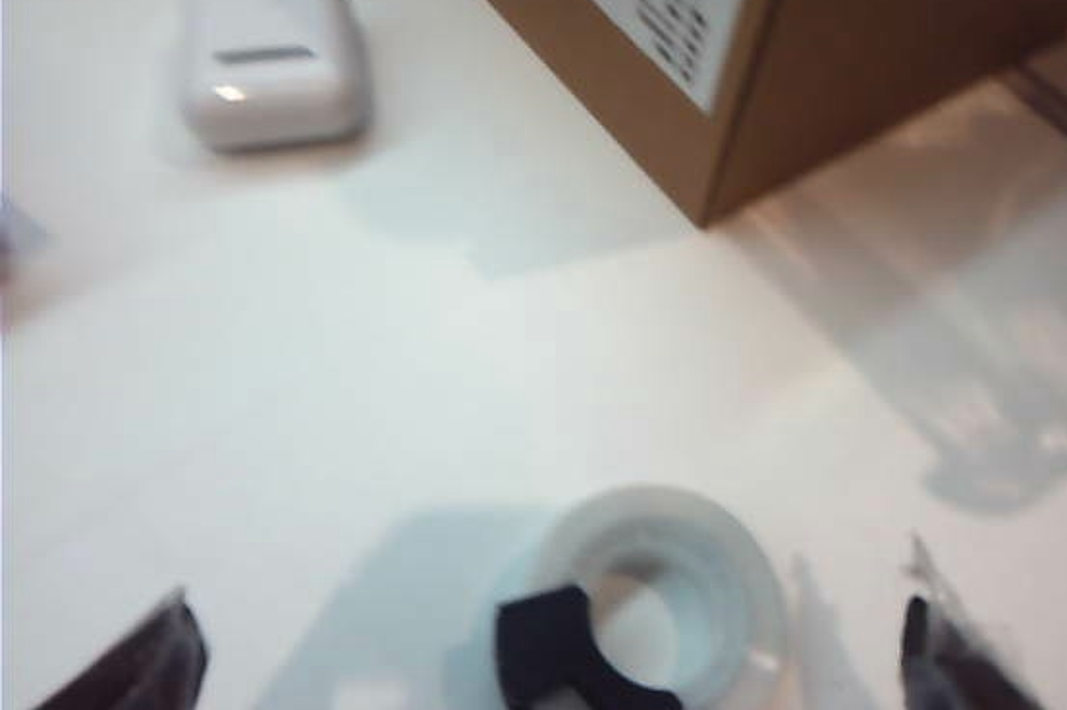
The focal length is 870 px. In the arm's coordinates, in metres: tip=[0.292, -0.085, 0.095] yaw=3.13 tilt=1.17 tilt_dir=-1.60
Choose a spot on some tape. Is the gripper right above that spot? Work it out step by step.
Tape: at (647, 633)
Going straight down, the gripper lands: below the picture
Gap right in the picture ~ 0.017 m
Gap up in the picture ~ 0.021 m
Picture right, in the arm's axes = (cos(yaw), sin(yaw)) = (cos(3.13), sin(3.13)) = (-1.000, 0.012)
Picture up, in the arm's axes = (-sin(yaw), cos(yaw)) = (-0.012, -1.000)
Move = gap right * picture right + gap up * picture up = 0.017 * (-1.000, 0.012) + 0.021 * (-0.012, -1.000) = (-0.017, -0.021) m
Goal = tip + move = (0.292, -0.085) + (-0.017, -0.021) = (0.275, -0.106) m
Distance to move = sqrt((-0.017)**2 + (-0.021)**2) = 0.027 m
Lined up (within 0.02 m)? 0.027 >= 0.02, so no
